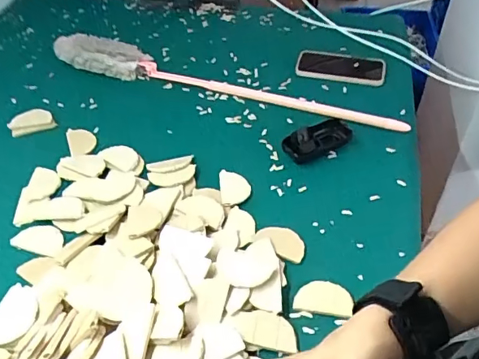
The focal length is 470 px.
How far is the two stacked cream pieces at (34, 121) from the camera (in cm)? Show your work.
Opposite edges: (7, 127), (52, 116)
Physical size ≈ 7.9 cm
Apparent size = √((52 − 7)² + (127 − 116)²) = 46 px
Distance from the camera = focal length × physical size ÷ apparent size = 470 × 7.9 ÷ 46 = 80.7 cm
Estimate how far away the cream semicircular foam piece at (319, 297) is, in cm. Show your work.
Opposite edges: (294, 295), (353, 305)
Physical size ≈ 7.1 cm
Apparent size = √((353 − 294)² + (305 − 295)²) = 60 px
Distance from the camera = focal length × physical size ÷ apparent size = 470 × 7.1 ÷ 60 = 55.6 cm
